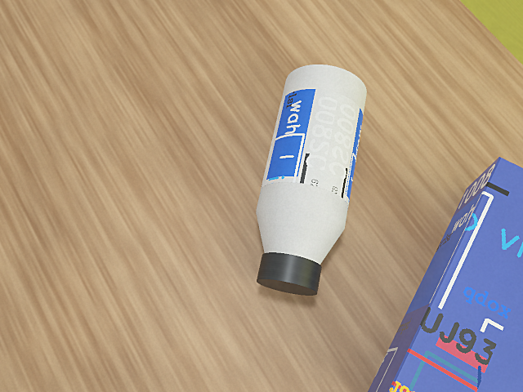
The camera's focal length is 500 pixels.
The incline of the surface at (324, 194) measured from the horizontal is 24°.
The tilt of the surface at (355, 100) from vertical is 44°.
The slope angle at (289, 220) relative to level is 27°.
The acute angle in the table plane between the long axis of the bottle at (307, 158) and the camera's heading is 15°.
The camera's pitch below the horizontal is 70°.
